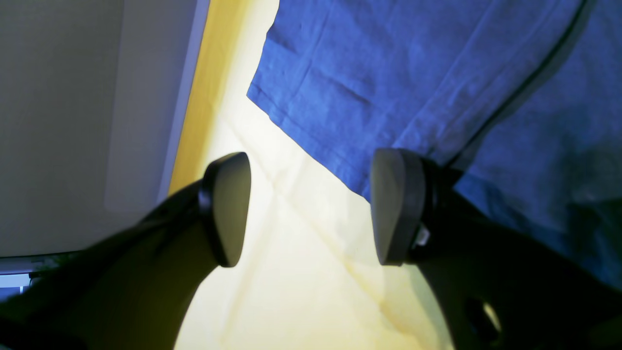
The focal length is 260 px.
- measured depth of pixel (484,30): 120 millimeters
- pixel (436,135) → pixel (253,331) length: 279 millimeters
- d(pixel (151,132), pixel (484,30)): 509 millimeters
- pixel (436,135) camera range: 135 millimeters
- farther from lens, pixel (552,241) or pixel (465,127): pixel (465,127)
